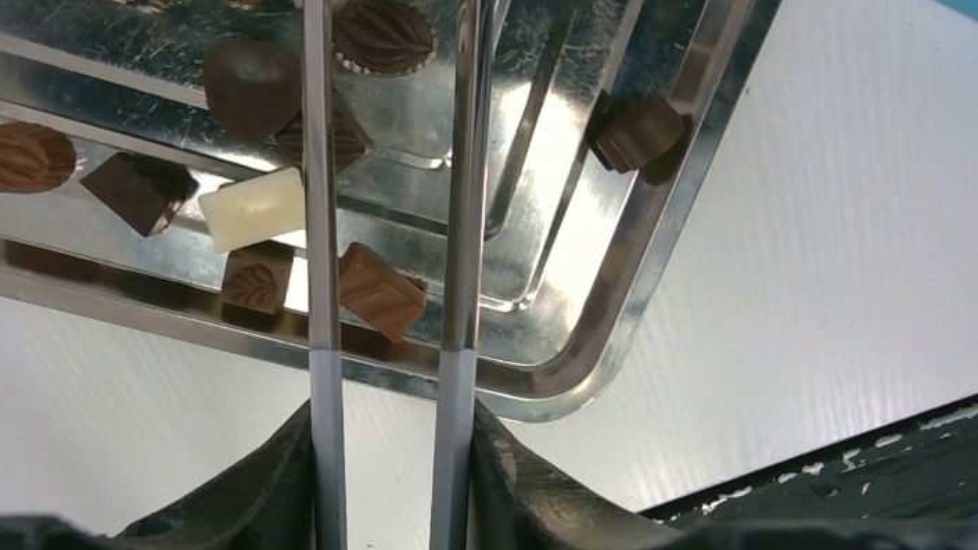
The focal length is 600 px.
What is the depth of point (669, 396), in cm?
25.5
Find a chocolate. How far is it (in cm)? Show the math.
Pixel: (10, 157)
Endpoints: (13, 123), (13, 193)
Span in pixels = 193 - 123 = 70 px
True span ≈ 2.3 cm
Depth = focal length * true span / span in pixels = 600 * 2.3 / 70 = 19.7 cm
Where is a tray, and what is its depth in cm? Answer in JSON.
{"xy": [79, 65], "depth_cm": 20.3}
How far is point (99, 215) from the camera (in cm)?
22.1
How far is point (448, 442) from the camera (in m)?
0.111
